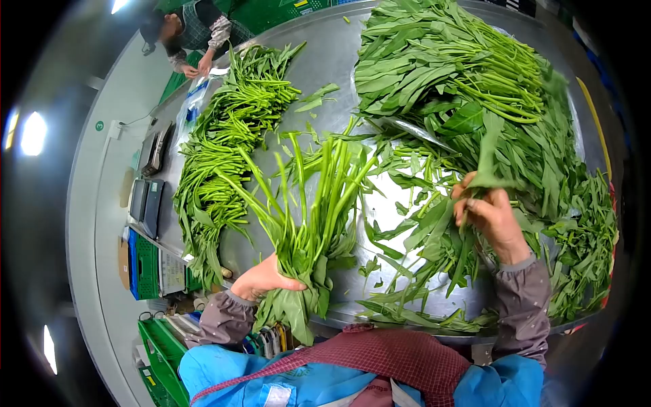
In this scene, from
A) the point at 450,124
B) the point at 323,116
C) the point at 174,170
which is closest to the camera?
the point at 450,124

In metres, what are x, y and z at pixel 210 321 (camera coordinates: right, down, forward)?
(-0.181, 0.188, 0.275)

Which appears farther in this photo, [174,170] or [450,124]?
[174,170]

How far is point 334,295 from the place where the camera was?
0.46 m

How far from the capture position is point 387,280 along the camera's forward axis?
16.14 inches

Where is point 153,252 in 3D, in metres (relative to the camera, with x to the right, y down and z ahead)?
(-1.379, 0.368, 1.290)

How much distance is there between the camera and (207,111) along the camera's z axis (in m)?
0.59

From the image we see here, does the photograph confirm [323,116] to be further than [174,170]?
No

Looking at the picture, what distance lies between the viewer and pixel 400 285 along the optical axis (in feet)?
1.30

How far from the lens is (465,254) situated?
30.9cm

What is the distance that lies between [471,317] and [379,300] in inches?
8.78

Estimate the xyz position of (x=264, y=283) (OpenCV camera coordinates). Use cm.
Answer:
(-9.0, 12.4, 31.8)

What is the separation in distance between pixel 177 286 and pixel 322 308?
1.77 m

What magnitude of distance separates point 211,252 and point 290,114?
508 millimetres

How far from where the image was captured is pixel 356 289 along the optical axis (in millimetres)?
440

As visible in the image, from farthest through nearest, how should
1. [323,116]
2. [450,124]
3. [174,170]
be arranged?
[174,170] > [323,116] > [450,124]

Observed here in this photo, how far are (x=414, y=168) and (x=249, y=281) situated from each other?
40.0cm

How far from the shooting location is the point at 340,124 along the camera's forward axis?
20.09 inches

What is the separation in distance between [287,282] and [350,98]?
0.48 m

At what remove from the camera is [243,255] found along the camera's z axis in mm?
663

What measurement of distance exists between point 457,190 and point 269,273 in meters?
0.31

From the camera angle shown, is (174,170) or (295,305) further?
(174,170)

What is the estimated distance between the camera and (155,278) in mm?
1288
